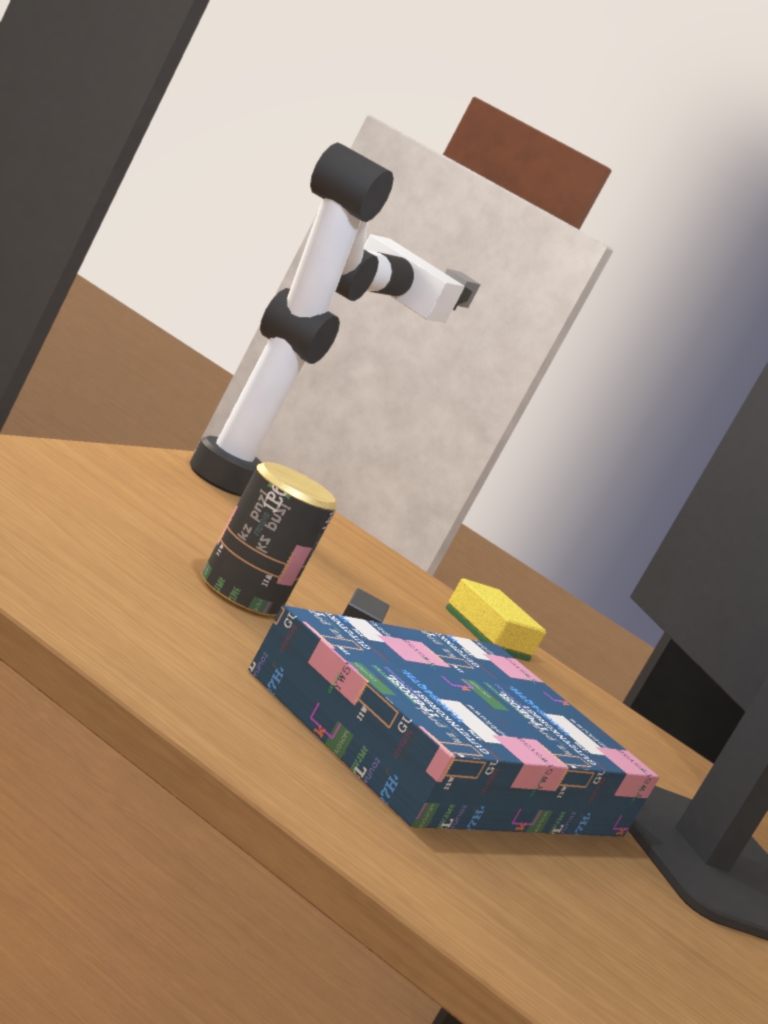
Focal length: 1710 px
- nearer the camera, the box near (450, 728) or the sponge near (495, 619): The box
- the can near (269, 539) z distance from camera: 1.38 m
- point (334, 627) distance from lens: 1.27 m
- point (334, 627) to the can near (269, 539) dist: 0.14 m
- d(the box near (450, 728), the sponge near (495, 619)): 0.49 m
